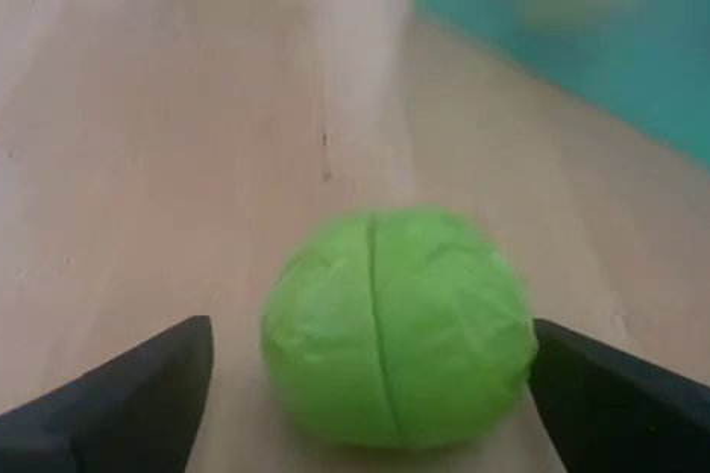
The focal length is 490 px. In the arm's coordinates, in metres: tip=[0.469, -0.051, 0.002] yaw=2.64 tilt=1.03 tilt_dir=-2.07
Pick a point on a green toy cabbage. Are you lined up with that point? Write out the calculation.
Green toy cabbage: at (401, 346)
Spot straight below the gripper: (365, 351)
Offset right in the image ≈ 0.004 m
Offset up in the image ≈ -0.010 m
Image right, in the arm's axes = (cos(yaw), sin(yaw)) = (cos(2.64), sin(2.64)) = (-0.877, 0.481)
Image up, in the arm's axes = (-sin(yaw), cos(yaw)) = (-0.481, -0.877)
Move = offset right × image right + offset up × image up = 0.004 × (-0.877, 0.481) + (-0.010) × (-0.481, -0.877) = (0.001, 0.011) m
New position = tip + move = (0.469, -0.051) + (0.001, 0.011) = (0.470, -0.040) m
Distance to move = √(0.001² + 0.011²) = 0.011 m
Lined up (within 0.02 m)? 0.011 < 0.02, so yes
